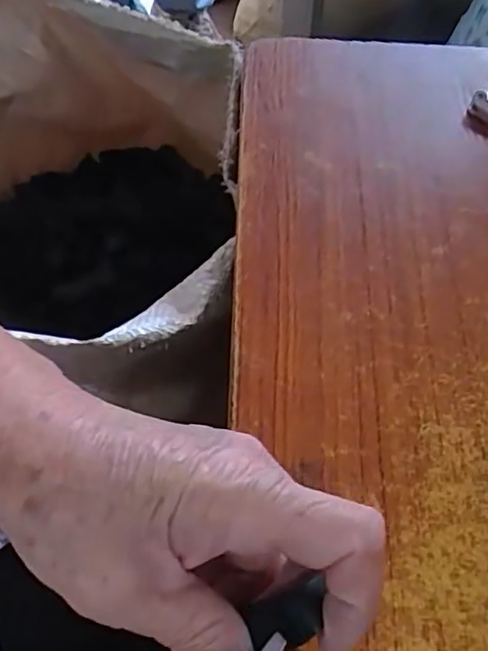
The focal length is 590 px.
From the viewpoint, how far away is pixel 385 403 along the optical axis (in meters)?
0.278

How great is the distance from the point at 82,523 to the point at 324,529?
0.222 feet

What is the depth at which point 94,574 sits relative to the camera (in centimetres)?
16.2

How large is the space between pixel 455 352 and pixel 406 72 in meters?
0.204

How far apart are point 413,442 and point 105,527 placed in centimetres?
15.9

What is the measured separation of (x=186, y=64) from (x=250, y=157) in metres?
0.130

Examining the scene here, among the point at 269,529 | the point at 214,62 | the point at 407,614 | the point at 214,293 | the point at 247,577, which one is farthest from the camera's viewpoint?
the point at 214,62

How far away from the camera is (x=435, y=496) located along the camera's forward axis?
0.256 m

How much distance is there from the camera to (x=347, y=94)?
0.383m

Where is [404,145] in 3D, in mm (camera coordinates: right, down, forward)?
(100, -111, 366)

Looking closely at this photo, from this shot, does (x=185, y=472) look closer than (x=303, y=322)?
Yes

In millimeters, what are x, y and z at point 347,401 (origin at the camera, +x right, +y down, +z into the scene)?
(50, 37, 280)

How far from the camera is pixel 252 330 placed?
0.977 feet

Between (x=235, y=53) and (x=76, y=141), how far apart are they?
21.9cm

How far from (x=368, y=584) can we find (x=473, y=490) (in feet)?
0.387

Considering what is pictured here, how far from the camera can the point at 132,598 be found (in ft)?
0.539

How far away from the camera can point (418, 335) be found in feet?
0.976

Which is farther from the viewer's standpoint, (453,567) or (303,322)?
(303,322)

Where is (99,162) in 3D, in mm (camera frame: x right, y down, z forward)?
(-141, -159, 598)

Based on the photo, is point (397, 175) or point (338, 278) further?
point (397, 175)

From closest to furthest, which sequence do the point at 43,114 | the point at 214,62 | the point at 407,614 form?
1. the point at 407,614
2. the point at 214,62
3. the point at 43,114

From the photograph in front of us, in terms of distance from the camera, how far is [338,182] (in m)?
0.350

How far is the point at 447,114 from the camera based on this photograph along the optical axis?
14.89 inches
